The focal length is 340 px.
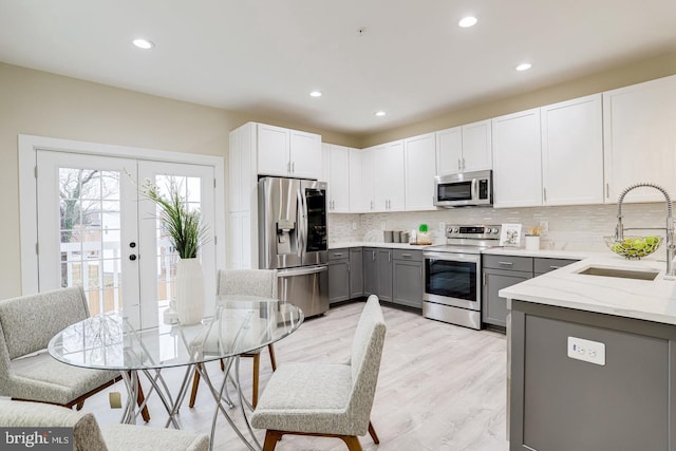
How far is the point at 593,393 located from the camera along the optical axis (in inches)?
53.7

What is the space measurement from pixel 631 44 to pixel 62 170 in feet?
17.1

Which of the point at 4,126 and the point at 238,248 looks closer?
the point at 4,126

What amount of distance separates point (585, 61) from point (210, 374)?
4.32 metres

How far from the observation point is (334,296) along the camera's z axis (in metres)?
4.72

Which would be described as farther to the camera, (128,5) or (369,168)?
(369,168)

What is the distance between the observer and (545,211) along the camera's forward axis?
12.5 feet

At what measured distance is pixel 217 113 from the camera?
416cm

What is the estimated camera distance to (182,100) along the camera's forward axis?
3.87 metres

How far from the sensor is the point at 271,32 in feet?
8.36

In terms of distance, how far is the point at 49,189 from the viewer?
10.3ft

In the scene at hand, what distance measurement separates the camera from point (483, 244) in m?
4.21

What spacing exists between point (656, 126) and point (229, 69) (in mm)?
3816

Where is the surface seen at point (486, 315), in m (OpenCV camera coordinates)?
(1.63, 0.99, 3.70)

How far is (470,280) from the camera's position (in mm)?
3807

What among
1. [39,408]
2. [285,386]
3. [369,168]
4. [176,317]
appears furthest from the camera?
[369,168]

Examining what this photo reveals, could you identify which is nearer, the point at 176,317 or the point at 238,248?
the point at 176,317

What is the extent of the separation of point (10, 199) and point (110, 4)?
6.55ft

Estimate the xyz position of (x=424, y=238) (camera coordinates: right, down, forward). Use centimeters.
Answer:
(120, 18, 468)

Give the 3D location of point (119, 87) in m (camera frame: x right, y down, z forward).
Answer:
(-2.24, -1.42, 3.45)

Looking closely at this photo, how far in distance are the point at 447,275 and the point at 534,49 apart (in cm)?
243

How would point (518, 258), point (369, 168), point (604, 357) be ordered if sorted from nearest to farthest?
point (604, 357) → point (518, 258) → point (369, 168)

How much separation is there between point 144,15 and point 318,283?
3.19 m
